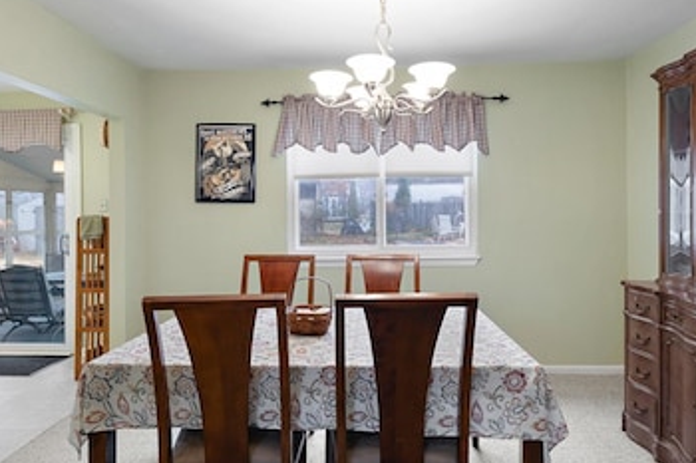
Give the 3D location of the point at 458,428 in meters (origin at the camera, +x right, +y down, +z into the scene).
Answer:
(0.35, 0.63, 1.79)

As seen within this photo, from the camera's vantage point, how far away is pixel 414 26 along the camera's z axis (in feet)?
11.5

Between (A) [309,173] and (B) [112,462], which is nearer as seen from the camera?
(B) [112,462]

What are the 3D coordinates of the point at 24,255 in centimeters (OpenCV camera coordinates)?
(-303, 22, 522)

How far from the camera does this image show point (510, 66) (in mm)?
4381

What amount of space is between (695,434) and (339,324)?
1.90 m

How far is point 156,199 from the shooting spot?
456cm

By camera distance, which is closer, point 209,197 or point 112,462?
point 112,462

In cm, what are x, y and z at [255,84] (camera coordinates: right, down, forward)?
(-75, -118, 450)

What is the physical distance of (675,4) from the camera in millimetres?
3212

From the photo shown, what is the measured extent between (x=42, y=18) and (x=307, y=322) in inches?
94.8

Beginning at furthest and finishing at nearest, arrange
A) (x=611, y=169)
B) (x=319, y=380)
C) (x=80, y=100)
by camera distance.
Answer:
1. (x=611, y=169)
2. (x=80, y=100)
3. (x=319, y=380)

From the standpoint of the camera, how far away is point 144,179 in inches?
178

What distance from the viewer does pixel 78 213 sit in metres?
4.97

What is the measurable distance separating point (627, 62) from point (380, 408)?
375 cm

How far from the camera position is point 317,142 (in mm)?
4376

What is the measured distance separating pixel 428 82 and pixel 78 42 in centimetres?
244

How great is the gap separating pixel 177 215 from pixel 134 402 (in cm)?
283

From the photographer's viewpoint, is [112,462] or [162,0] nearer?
[112,462]

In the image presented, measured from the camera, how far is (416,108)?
2.71m

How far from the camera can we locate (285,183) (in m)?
4.50

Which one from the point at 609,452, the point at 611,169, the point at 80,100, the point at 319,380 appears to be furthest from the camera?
the point at 611,169

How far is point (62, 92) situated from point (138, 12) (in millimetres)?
701
